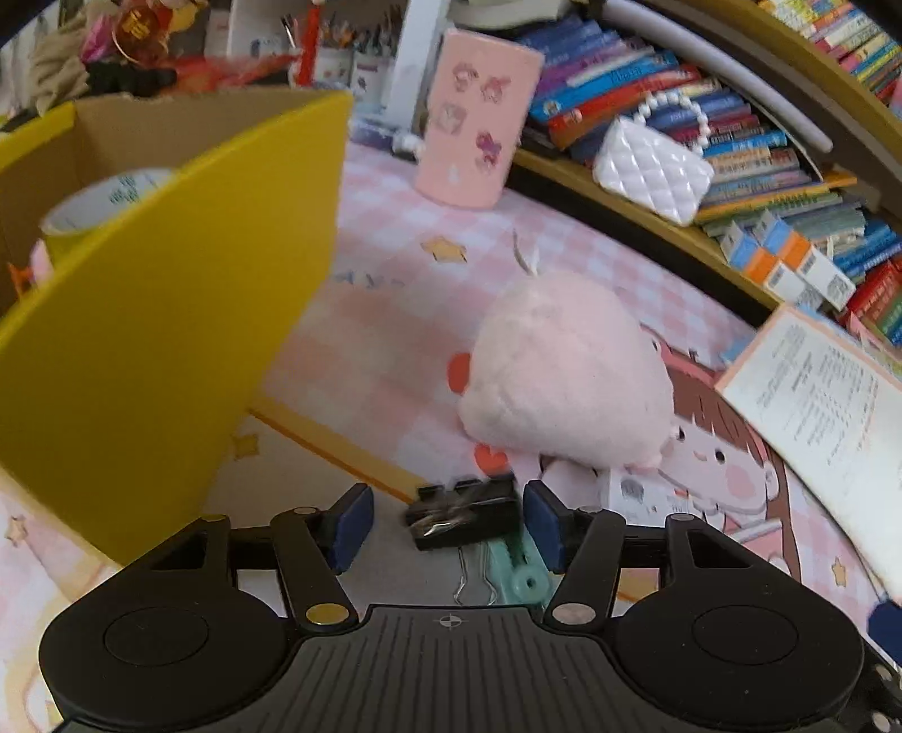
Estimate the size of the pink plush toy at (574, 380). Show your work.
Physical span ≈ 7.4 cm
Edges: (556, 458), (598, 283)
Span in the image = √((598 − 556)² + (458 − 283)²) = 180 px
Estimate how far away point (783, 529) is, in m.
0.209
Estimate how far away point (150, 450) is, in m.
0.101
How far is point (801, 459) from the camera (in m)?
0.240
